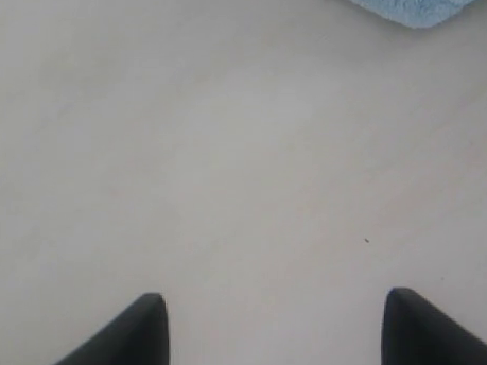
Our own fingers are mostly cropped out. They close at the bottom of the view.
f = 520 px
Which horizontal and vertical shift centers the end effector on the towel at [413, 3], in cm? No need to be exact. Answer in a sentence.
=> To line the gripper up with the towel, it should move 6 cm to the right and 8 cm up.
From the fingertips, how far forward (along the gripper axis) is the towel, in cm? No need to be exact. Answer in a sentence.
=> Ignoring sideways offset, the towel is ahead of the fingertips along the gripper's axis by 16 cm.
